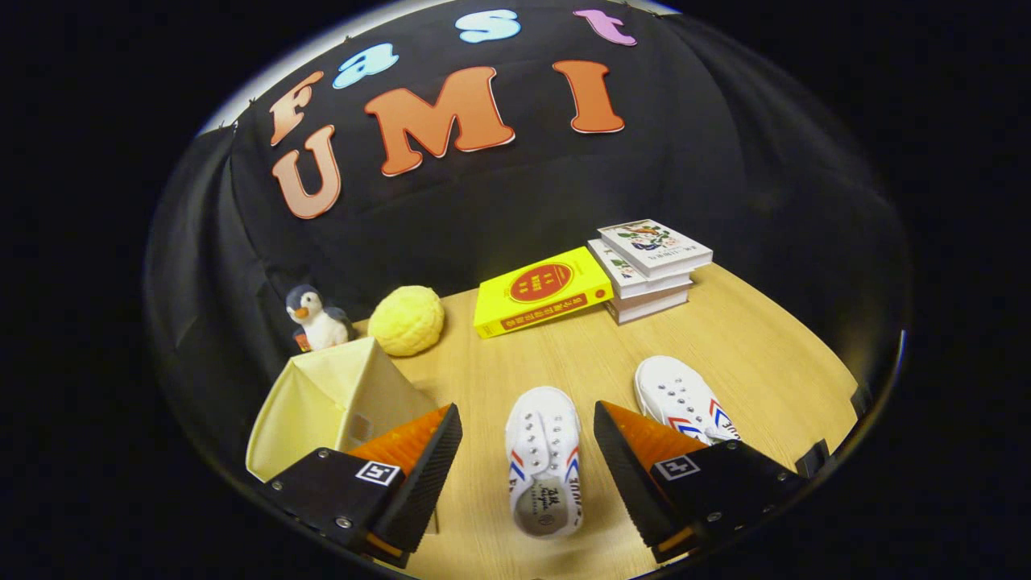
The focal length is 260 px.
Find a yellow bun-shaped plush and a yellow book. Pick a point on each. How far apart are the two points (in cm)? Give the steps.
Yellow bun-shaped plush: at (406, 321), depth ≈ 45.0 cm
Yellow book: at (560, 284), depth ≈ 48.6 cm
Offset across the image ≈ 29.3 cm
Depth offset = 48.6 - 45.0 = 3.6 cm
Distance = √(offset across the image² + depth offset²) = √(29.3² + 3.6²) = 29.5 cm
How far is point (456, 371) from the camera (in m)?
0.429
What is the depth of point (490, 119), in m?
0.514
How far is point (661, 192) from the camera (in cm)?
64.9
